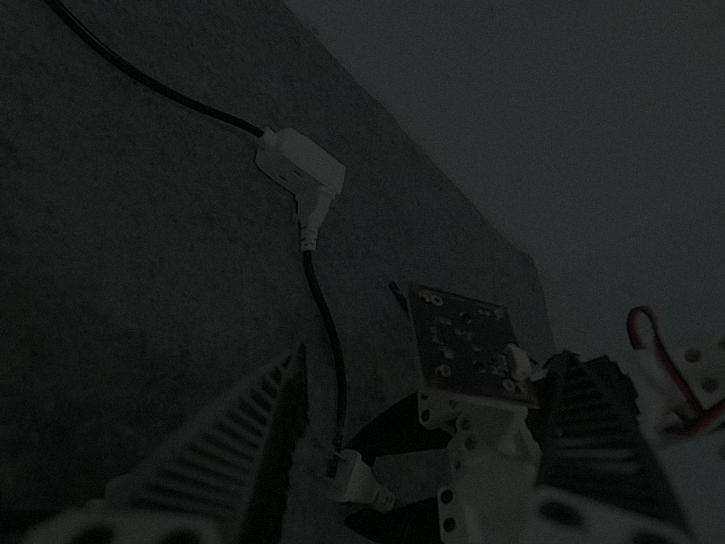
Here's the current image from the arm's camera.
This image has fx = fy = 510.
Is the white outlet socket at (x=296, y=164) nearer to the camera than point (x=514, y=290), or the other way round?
white outlet socket at (x=296, y=164)
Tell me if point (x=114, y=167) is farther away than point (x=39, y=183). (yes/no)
Yes
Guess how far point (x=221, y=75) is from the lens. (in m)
0.303
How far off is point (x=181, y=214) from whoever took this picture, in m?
0.236
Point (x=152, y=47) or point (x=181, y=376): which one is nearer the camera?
point (x=181, y=376)
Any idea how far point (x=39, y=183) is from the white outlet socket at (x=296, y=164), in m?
0.133
